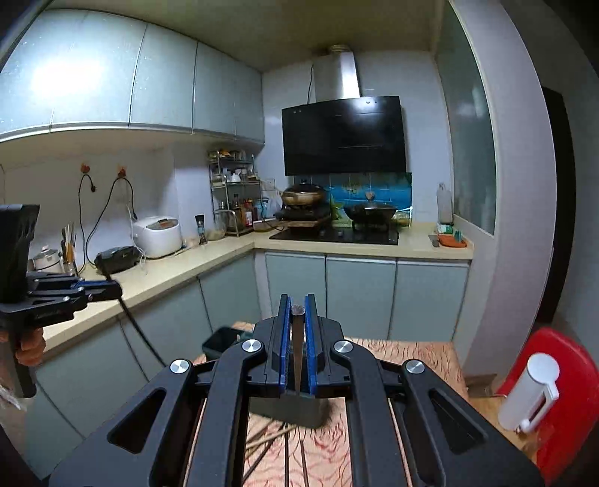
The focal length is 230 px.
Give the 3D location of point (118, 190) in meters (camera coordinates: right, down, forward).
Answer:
(-1.100, -0.341, 1.078)

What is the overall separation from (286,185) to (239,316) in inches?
41.00

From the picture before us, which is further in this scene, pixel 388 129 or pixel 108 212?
pixel 388 129

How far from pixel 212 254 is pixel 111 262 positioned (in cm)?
55.4

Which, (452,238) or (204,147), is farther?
(204,147)

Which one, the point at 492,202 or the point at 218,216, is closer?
the point at 492,202

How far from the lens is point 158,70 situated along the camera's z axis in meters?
0.76

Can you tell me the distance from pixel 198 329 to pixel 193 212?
75.5 cm

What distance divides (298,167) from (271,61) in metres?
0.95

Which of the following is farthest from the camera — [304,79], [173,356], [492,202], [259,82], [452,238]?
[259,82]

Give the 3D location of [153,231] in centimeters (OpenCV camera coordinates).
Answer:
(-73.9, -7.2, 102.2)

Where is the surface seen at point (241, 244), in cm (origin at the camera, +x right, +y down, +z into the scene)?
(-31.9, -0.8, 129.0)

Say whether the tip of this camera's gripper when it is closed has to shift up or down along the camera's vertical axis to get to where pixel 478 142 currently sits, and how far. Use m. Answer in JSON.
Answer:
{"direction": "up", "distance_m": 0.494}

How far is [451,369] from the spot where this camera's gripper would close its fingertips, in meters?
0.52

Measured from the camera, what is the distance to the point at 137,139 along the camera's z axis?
0.92 m

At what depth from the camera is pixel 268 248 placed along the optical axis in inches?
51.62

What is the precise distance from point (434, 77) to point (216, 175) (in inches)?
67.39

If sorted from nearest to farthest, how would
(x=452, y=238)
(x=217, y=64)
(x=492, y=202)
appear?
1. (x=492, y=202)
2. (x=452, y=238)
3. (x=217, y=64)

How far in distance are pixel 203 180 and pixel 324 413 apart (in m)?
1.48

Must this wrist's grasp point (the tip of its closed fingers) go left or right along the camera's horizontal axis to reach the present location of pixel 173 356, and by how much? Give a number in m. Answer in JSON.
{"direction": "left", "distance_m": 0.532}

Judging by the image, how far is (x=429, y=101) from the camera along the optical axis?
3.800 ft

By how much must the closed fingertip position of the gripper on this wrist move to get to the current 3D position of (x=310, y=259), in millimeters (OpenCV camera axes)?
(67, 37, 1088)

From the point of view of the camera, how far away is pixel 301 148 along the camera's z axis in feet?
4.96

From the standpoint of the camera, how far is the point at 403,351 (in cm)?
50.0

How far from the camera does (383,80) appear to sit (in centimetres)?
124.1

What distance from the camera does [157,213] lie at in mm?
1354

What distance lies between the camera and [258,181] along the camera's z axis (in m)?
1.73
